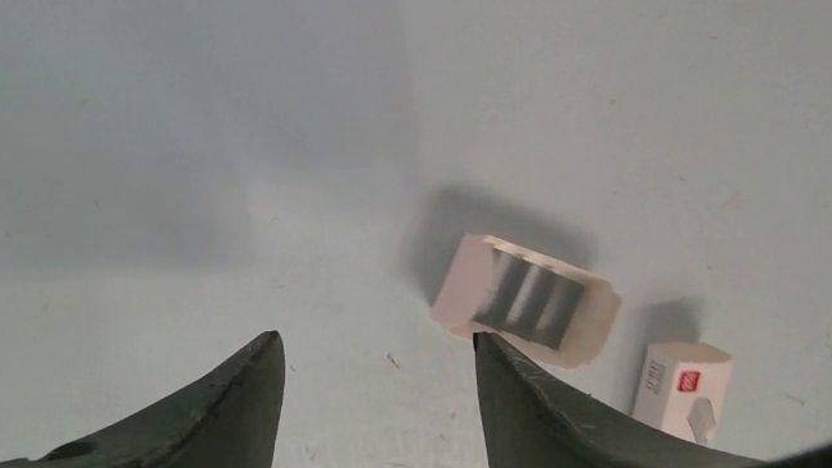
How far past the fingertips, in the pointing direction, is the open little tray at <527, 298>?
About 3.7 cm.
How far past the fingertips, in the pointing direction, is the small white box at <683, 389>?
About 1.6 cm.
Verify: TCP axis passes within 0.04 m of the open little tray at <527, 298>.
No.
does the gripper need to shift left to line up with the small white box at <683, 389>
No.
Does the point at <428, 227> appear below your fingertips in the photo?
No.
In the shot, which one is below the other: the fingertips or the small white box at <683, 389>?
The small white box at <683, 389>.
